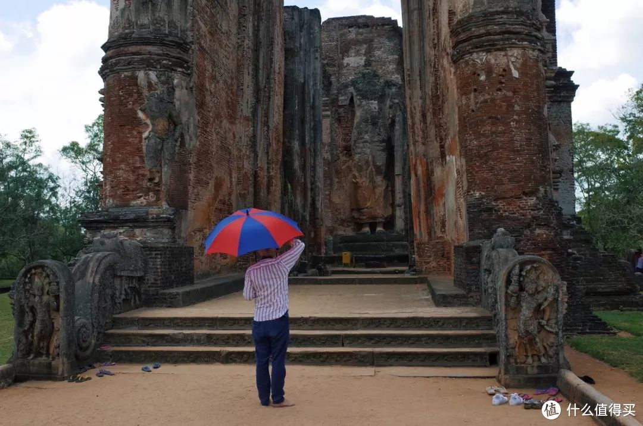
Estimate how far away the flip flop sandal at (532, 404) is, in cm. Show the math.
Endpoints: (522, 403), (543, 403)
Physical size: about 16.5 cm
Size in pixels = 543 - 522 = 21 px
Focal length: about 560 px
Depth = focal length * physical size / size in pixels = 560 * 16.5 / 21 = 440.0 cm
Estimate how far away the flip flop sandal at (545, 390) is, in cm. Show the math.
Endpoints: (534, 390), (558, 390)
Physical size: about 20.4 cm
Size in pixels = 558 - 534 = 24 px
Depth = focal length * physical size / size in pixels = 560 * 20.4 / 24 = 476.0 cm
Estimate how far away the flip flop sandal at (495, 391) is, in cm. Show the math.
Endpoints: (485, 391), (506, 389)
Physical size: about 18.4 cm
Size in pixels = sqrt((506 - 485)^2 + (391 - 389)^2) = 21 px
Depth = focal length * physical size / size in pixels = 560 * 18.4 / 21 = 490.7 cm
